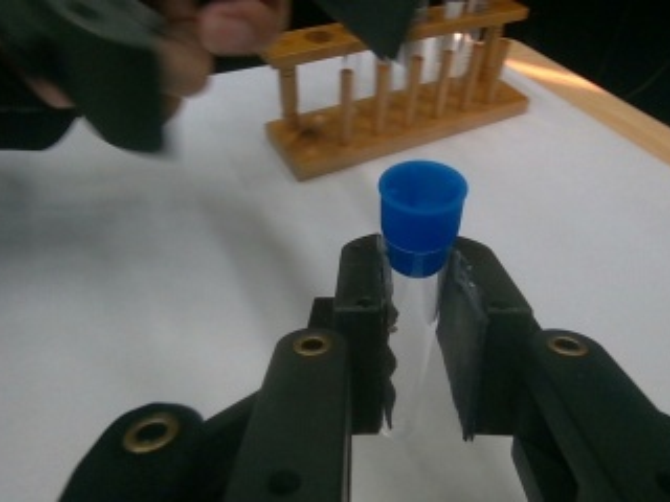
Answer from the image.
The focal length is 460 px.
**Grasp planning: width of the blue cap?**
Something like 1.2 cm.

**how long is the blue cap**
Maybe 1.9 cm.

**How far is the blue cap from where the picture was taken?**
I'd say 7.2 cm.

